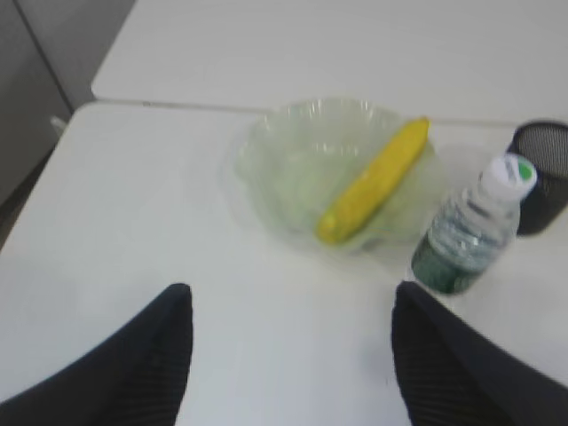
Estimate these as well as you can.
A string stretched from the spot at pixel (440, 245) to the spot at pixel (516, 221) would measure 2.3 in.
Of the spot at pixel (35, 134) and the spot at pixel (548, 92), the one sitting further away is the spot at pixel (35, 134).
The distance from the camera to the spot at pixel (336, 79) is 24.9 in.
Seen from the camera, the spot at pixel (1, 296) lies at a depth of 16.6 in.
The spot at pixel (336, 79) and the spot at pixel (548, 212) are 12.9 in apart.
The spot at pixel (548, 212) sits 17.2 in from the camera.
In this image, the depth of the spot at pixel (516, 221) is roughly 13.2 in.
